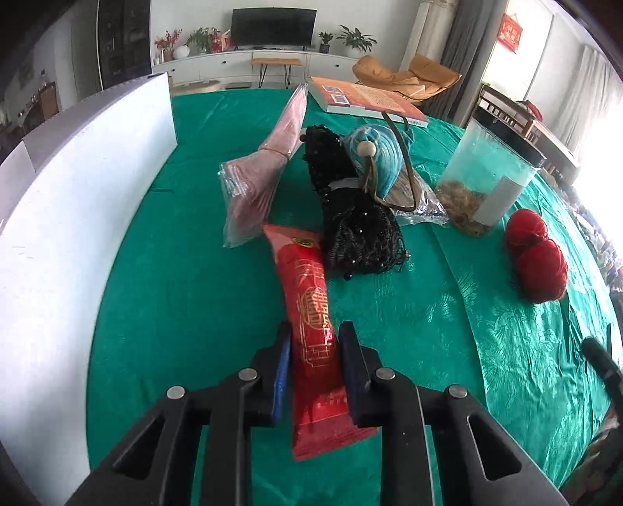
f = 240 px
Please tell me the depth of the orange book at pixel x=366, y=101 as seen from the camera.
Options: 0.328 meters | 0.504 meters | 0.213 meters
0.328 meters
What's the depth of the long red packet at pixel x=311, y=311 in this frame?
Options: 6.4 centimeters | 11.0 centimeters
11.0 centimeters
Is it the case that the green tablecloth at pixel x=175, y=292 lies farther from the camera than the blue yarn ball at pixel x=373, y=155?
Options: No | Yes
Yes
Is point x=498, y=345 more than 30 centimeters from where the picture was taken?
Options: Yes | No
No
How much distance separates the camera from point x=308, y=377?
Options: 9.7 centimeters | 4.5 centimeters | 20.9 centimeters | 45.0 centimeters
9.7 centimeters
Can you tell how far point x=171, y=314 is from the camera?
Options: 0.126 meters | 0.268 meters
0.126 meters
